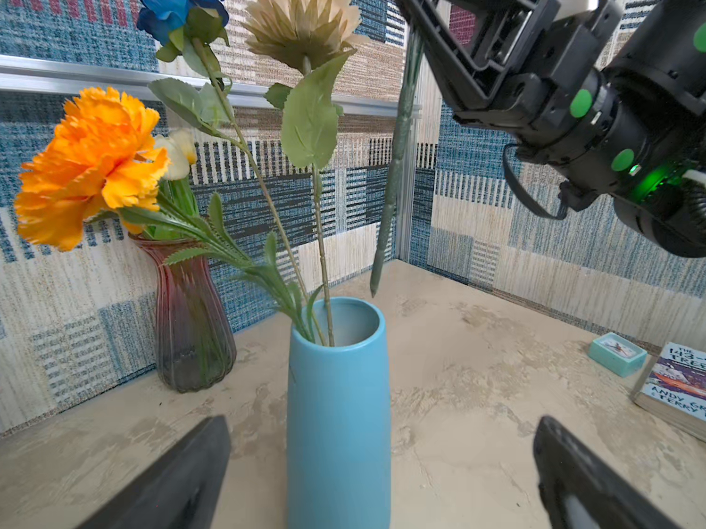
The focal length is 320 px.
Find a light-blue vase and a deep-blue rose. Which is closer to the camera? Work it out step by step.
Light-blue vase: pixel (339, 420), depth ≈ 22.0 cm
Deep-blue rose: pixel (178, 3), depth ≈ 25.6 cm
Compare the depths: 22.0 < 25.6
Answer: light-blue vase
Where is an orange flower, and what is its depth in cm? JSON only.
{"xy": [89, 166], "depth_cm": 15.7}
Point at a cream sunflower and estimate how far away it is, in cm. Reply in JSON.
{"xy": [300, 18], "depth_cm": 24.4}
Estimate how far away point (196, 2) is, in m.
0.259
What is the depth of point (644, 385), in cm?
47.3
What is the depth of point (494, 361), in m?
0.540
